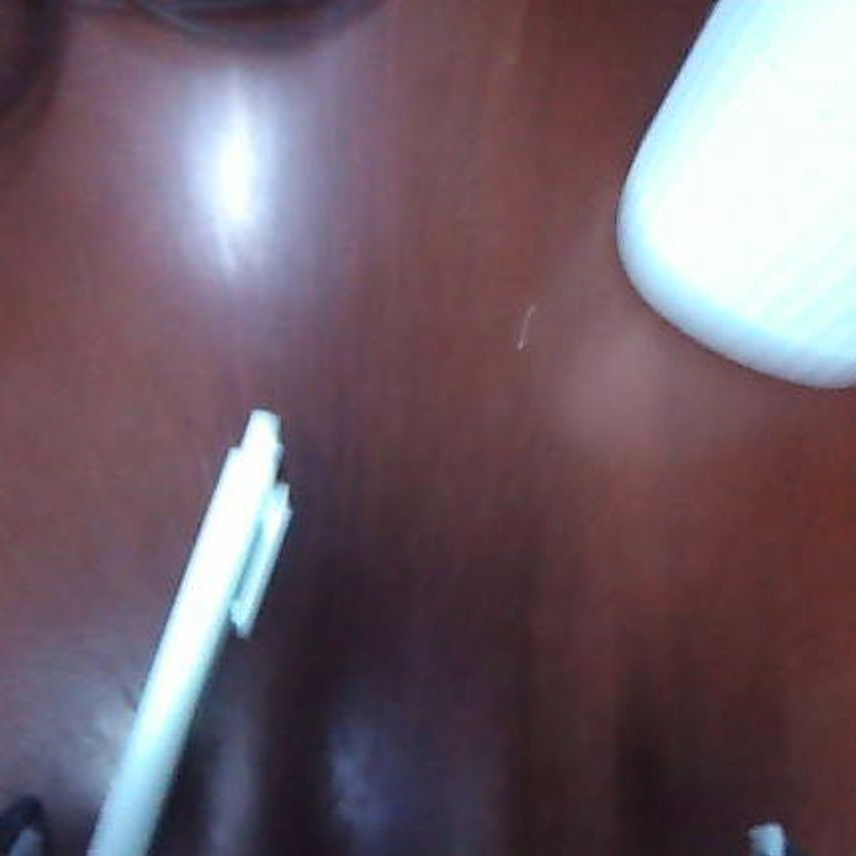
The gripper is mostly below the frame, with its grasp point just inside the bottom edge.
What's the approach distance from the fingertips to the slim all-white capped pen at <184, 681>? 2.7 in
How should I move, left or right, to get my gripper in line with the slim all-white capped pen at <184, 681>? left
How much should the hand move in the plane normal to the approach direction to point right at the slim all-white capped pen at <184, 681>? left by 1.9 in and down by 1.5 in
